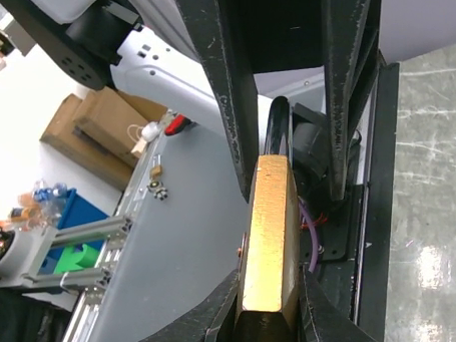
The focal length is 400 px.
Say whether the brass padlock at <267, 232> is less than 1.5 inches from the pincer tips. -> no
